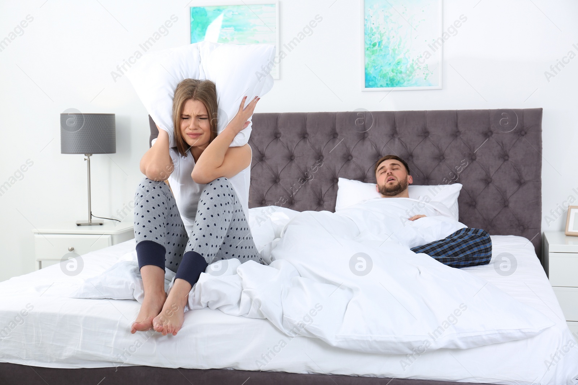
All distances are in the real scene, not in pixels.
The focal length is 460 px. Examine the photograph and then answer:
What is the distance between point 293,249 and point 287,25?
156cm

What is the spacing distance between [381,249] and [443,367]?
407 millimetres

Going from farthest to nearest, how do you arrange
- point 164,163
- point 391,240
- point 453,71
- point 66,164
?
point 66,164, point 453,71, point 391,240, point 164,163

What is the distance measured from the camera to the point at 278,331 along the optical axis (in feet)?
3.76

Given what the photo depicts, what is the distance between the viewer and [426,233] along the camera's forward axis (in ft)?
5.86

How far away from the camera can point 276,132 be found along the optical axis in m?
2.49

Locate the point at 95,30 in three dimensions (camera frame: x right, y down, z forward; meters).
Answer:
(-1.15, -0.96, 2.73)

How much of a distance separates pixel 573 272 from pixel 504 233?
1.21ft

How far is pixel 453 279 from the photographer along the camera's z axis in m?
1.22

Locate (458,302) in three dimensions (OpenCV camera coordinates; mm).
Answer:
(419, 271, 1133)

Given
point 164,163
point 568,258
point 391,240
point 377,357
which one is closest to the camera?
point 377,357

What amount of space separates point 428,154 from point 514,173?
42 centimetres

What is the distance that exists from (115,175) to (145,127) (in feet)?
1.14

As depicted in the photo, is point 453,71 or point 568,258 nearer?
point 568,258

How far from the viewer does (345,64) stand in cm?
251

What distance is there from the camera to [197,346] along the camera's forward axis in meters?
1.16

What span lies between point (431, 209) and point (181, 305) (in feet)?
4.41

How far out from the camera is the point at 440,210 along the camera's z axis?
2107 millimetres

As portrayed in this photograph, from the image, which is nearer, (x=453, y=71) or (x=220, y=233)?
(x=220, y=233)

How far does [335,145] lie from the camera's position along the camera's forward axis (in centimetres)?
244

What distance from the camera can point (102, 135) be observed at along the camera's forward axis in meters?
2.53

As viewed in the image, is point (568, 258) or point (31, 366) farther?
point (568, 258)

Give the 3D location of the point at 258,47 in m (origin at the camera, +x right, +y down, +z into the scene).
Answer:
(-0.11, -0.51, 1.63)
